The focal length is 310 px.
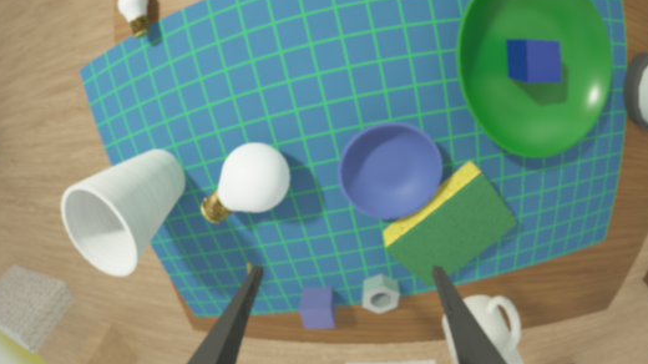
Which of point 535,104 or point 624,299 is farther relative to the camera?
point 624,299

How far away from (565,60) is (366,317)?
1.194 ft

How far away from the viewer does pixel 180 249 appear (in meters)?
0.33

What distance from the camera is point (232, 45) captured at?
0.767ft

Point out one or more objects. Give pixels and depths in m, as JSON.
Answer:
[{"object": "sponge", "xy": [450, 226], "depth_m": 0.252}, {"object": "nut", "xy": [381, 299], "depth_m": 0.327}, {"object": "bulb", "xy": [248, 182], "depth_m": 0.223}, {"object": "bowl", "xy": [389, 170], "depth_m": 0.266}, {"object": "cup", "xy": [135, 203], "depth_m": 0.200}, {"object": "cube", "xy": [318, 307], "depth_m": 0.306}]

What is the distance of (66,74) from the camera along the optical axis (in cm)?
95.7

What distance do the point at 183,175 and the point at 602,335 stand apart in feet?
9.41

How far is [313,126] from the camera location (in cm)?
25.9

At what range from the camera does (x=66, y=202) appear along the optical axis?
18.5 cm

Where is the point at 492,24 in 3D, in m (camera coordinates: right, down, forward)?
(0.137, -0.133, 0.202)

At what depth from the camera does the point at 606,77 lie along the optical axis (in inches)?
7.12

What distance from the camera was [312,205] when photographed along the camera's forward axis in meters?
0.29

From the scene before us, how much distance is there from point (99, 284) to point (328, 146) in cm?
199.2

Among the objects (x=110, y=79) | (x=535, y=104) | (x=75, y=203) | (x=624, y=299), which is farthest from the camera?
(x=624, y=299)

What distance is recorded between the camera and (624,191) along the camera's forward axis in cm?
25.3

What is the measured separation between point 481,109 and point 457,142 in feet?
0.14

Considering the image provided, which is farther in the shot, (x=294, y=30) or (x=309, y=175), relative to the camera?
(x=309, y=175)

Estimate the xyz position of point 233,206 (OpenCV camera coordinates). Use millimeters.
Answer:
(-75, 20, 244)
